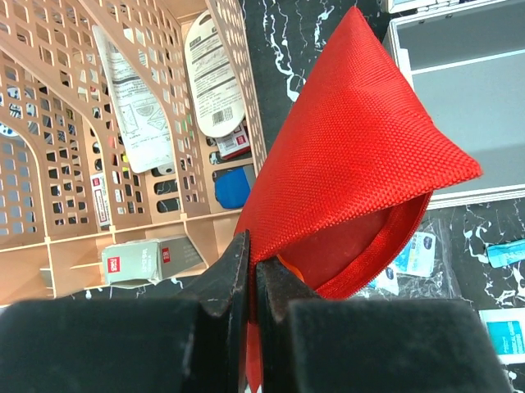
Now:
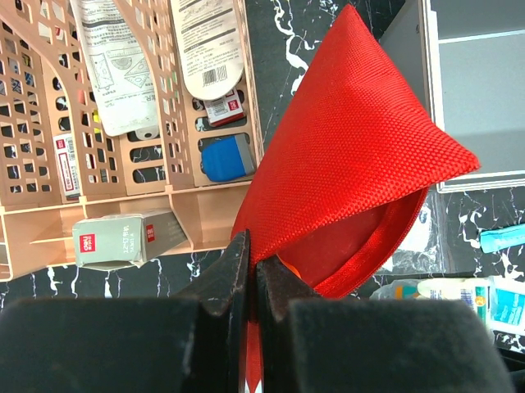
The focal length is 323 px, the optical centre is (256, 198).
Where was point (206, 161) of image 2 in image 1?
[219, 190]
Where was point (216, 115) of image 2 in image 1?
[226, 149]
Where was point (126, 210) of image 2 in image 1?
[150, 236]
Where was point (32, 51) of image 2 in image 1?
[72, 108]
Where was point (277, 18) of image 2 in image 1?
[278, 61]
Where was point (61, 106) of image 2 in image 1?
[96, 150]
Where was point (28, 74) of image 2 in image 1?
[70, 125]
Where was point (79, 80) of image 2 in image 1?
[109, 128]
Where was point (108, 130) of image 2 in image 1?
[135, 168]
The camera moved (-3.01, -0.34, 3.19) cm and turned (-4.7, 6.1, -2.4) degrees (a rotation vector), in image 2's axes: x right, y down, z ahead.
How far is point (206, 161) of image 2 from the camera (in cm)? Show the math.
Same point in image 1: (219, 190)
Lens distortion: small
Without the rotation = (219, 190) rotated by (4.7, -6.1, 2.4) degrees = (184, 161)
Disparity in x = 184 − 206 = -22 px
Pixels from centre = 184 − 256 = -72 px
Depth = (focal length × move right − pixels from centre × move ahead) / disparity = (323 × (-3.01) − (-72) × 3.19) / (-22) = (-972.23 − (-229.68)) / (-22) = -742.55 / (-22) = 33.8 cm
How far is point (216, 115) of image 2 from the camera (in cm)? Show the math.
Same point in image 1: (226, 149)
Lens distortion: small
Without the rotation = (226, 149) rotated by (4.7, -6.1, 2.4) degrees = (193, 118)
Disparity in x = 193 − 216 = -23 px
Pixels from centre = 193 − 256 = -63 px
Depth = (focal length × move right − pixels from centre × move ahead) / disparity = (323 × (-3.01) − (-63) × 3.19) / (-23) = (-972.23 − (-200.97)) / (-23) = -771.26 / (-23) = 33.5 cm
